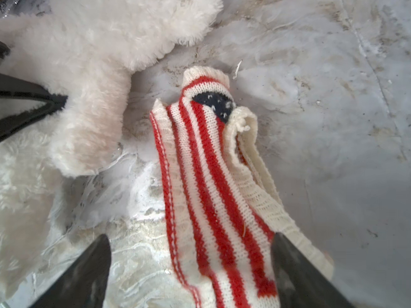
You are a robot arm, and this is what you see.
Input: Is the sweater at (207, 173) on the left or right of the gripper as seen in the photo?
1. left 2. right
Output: 2
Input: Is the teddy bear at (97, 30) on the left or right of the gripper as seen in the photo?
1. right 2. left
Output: 2
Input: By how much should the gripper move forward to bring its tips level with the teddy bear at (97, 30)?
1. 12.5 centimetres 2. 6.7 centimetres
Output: 1
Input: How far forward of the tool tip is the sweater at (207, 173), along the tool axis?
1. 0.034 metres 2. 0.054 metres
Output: 2
